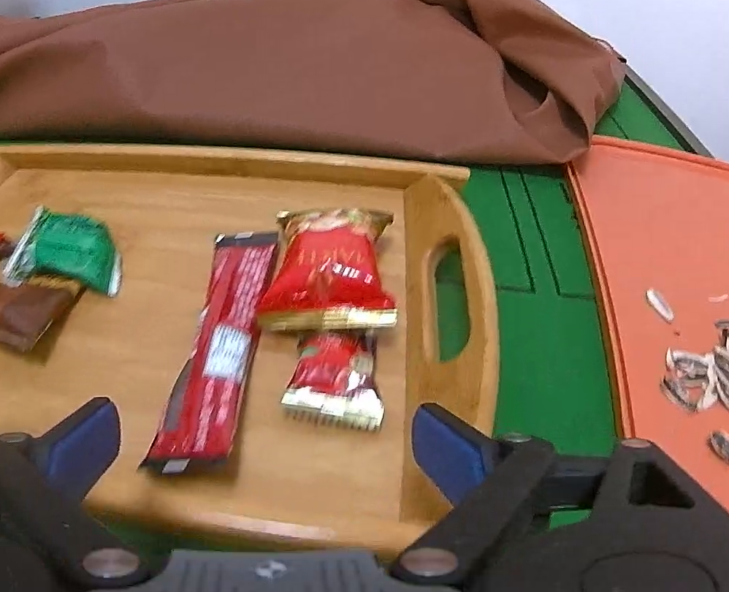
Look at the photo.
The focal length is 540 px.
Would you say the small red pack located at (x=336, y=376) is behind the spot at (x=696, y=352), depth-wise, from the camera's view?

no

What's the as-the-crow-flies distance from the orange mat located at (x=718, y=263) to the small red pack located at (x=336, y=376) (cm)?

about 30.6 cm

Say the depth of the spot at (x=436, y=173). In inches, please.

about 13.8 in

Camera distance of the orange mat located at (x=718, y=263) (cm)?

about 34.4 cm

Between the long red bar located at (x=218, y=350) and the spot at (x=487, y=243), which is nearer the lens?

the long red bar located at (x=218, y=350)

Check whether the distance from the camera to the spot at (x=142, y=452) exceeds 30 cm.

no

